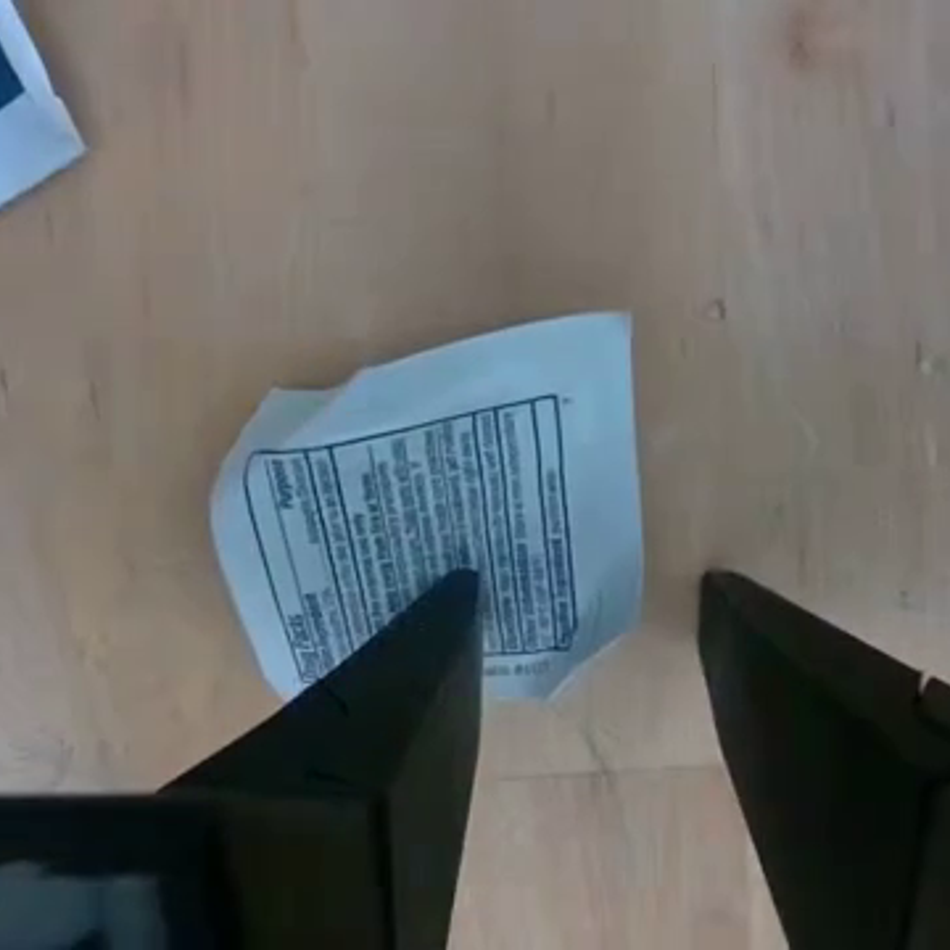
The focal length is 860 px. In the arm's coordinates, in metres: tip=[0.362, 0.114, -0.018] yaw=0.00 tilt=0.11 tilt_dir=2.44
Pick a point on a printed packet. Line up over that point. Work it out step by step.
Printed packet: at (444, 539)
Spot straight below the gripper: (613, 617)
Offset right in the picture ≈ -0.020 m
Offset up in the picture ≈ 0.013 m
Picture right, in the arm's axes = (cos(yaw), sin(yaw)) = (cos(0.00), sin(0.00)) = (1.000, 0.000)
Picture up, in the arm's axes = (-sin(yaw), cos(yaw)) = (0.000, 1.000)
Move = offset right · picture right + offset up · picture up = -0.020 · (1.000, 0.000) + 0.013 · (0.000, 1.000) = (-0.020, 0.013) m
Goal = tip + move = (0.362, 0.114) + (-0.020, 0.013) = (0.342, 0.127) m
Distance to move = √((-0.020)² + 0.013²) = 0.024 m
Already lined up (within 0.02 m)? 0.024 ≥ 0.02, so no
